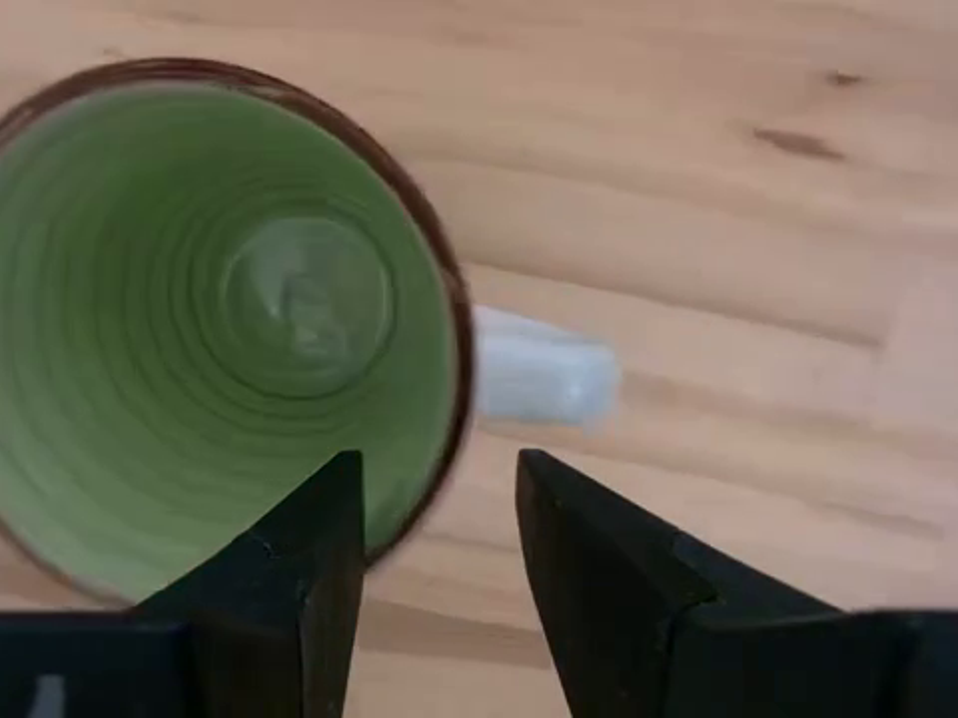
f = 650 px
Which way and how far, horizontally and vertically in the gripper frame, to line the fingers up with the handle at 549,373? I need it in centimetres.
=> It's 4.2 centimetres to the right and 2.2 centimetres down in the gripper's frame.
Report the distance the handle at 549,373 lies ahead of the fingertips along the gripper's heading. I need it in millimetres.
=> 102 millimetres or so.
